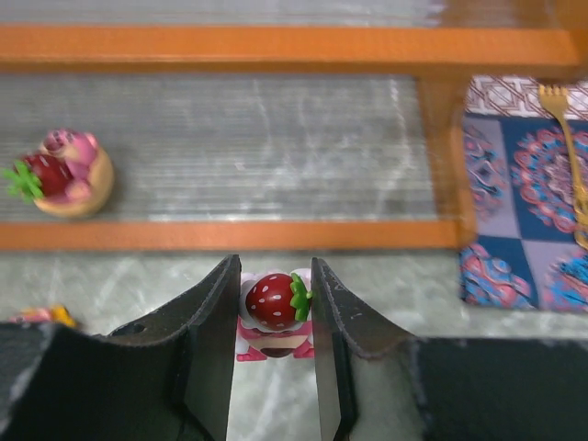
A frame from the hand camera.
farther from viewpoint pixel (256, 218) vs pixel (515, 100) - pixel (515, 100)
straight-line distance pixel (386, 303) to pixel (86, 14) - 40.5 centimetres
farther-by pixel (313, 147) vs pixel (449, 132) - 4.1 centimetres
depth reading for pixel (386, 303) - 27.2 centimetres
